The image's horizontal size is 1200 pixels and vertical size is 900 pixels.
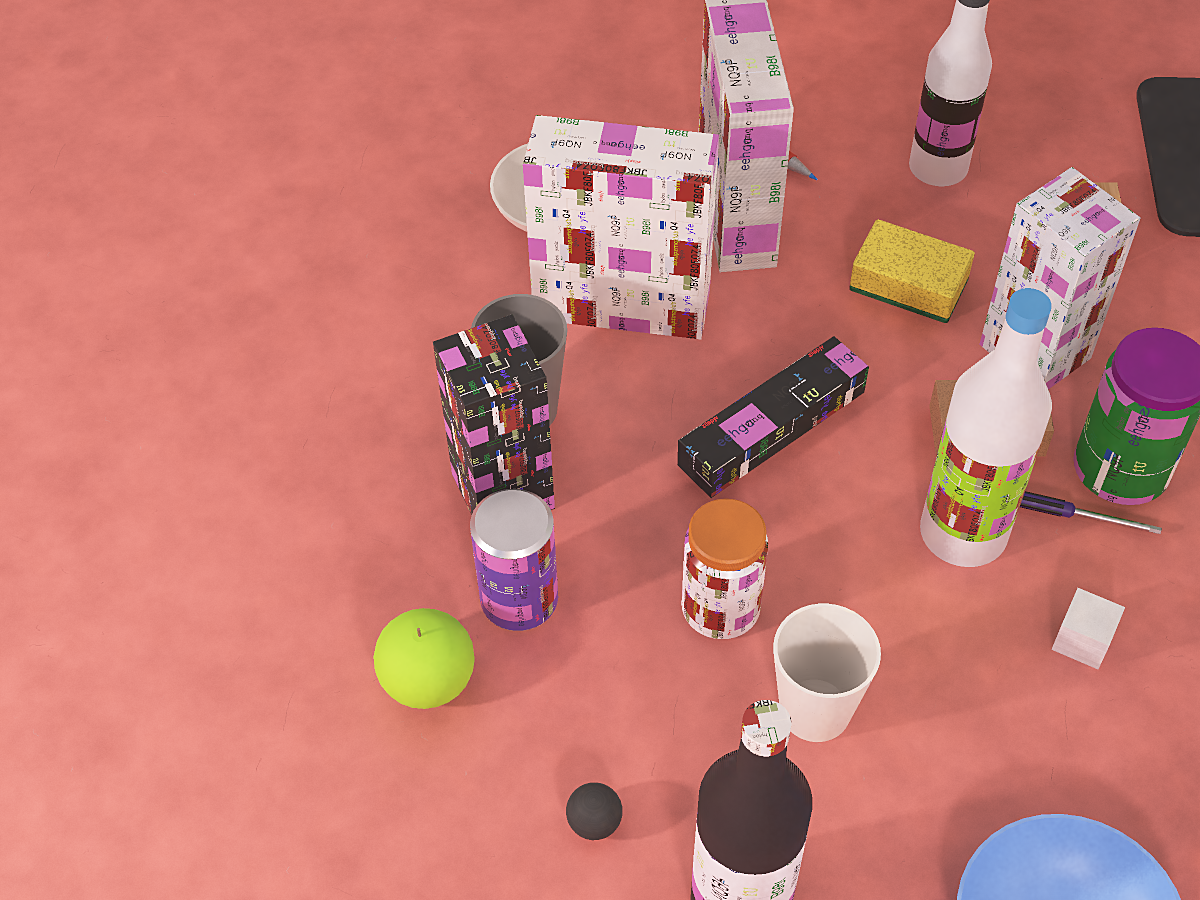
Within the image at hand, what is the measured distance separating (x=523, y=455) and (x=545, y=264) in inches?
8.81

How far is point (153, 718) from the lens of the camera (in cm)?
139.3

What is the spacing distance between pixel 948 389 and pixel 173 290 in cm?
74.0

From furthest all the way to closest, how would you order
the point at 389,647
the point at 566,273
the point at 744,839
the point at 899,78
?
the point at 899,78 → the point at 566,273 → the point at 389,647 → the point at 744,839

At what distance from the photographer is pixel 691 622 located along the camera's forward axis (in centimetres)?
142.3

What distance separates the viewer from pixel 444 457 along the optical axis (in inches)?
60.60

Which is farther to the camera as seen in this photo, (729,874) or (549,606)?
(549,606)

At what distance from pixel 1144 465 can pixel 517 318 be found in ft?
1.808

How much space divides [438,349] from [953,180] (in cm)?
62.7

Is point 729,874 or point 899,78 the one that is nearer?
point 729,874

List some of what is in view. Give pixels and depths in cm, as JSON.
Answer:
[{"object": "jar", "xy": [1140, 417], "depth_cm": 139.8}, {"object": "cube", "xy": [1088, 628], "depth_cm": 138.4}]

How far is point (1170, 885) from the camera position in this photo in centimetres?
125.0

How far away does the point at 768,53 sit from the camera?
153.5 cm

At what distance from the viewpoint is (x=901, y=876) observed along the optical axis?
1.307 meters

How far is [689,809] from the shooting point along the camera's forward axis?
4.399ft

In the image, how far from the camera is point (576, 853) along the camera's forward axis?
4.335 ft

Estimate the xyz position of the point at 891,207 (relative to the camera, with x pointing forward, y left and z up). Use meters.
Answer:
(1.709, -0.290, 0.241)

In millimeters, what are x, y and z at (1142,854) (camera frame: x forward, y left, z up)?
(1266, -400, -298)
